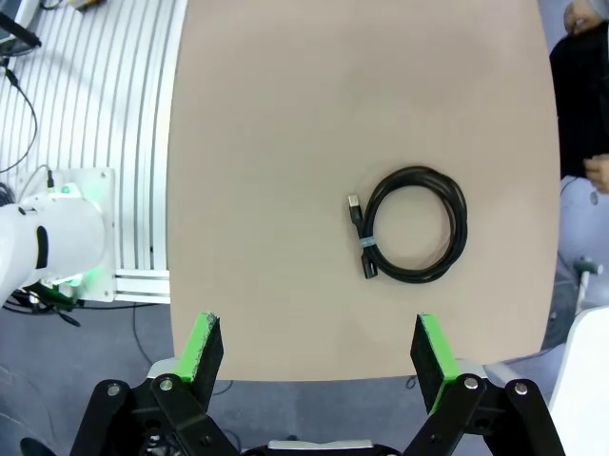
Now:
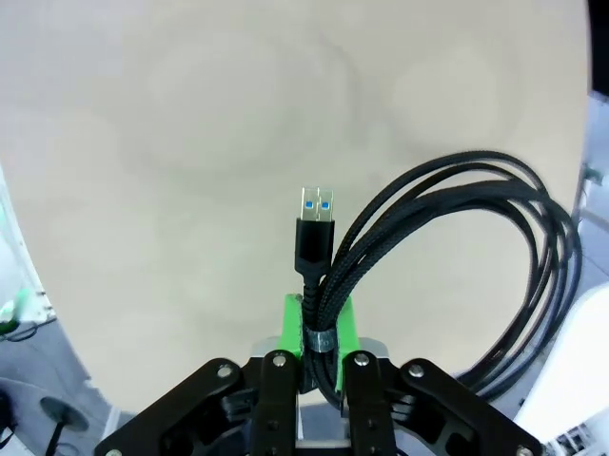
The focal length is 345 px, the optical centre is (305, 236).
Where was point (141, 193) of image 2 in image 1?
[285, 165]
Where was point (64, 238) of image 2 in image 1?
[210, 188]
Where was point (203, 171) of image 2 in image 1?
[329, 159]
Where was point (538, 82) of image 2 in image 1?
[523, 134]
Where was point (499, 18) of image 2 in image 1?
[497, 95]
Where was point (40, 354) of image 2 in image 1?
[36, 391]
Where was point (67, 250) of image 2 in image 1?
[209, 197]
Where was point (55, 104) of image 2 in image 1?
[237, 95]
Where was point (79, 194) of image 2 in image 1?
[237, 157]
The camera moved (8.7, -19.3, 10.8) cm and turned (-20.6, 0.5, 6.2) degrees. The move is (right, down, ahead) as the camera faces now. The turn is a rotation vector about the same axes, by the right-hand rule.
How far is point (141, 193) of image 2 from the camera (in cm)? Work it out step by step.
Same point in image 1: (285, 165)
Lens distortion: too large to triangulate
Depth by eye ≈ 25.8 cm
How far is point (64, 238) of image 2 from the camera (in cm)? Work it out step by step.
Same point in image 1: (210, 188)
Lens distortion: too large to triangulate
Depth by eye ≈ 26.5 cm
